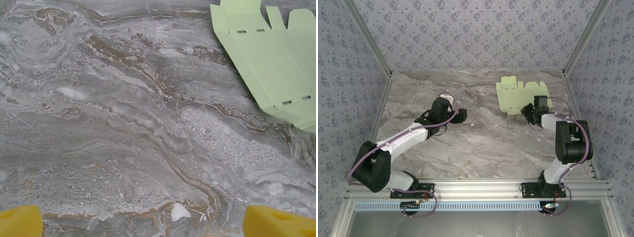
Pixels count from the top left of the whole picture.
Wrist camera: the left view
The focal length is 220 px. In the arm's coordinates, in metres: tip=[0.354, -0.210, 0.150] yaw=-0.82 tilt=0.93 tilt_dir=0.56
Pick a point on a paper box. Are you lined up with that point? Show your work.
Paper box: at (271, 61)
Where the gripper would land, going straight down: (107, 231)
Gap right in the image ~ 0.256 m
Gap up in the image ~ 0.266 m
Image right, in the arm's axes = (cos(yaw), sin(yaw)) = (cos(-0.82), sin(-0.82)) = (0.682, -0.731)
Image up, in the arm's axes = (-sin(yaw), cos(yaw)) = (0.731, 0.682)
Move = gap right * image right + gap up * image up = 0.256 * (0.682, -0.731) + 0.266 * (0.731, 0.682) = (0.369, -0.006) m
Target = tip + move = (0.354, -0.210) + (0.369, -0.006) = (0.723, -0.216) m
Distance to move = sqrt(0.369**2 + (-0.006)**2) = 0.369 m
Lined up (within 0.02 m)? 0.369 >= 0.02, so no
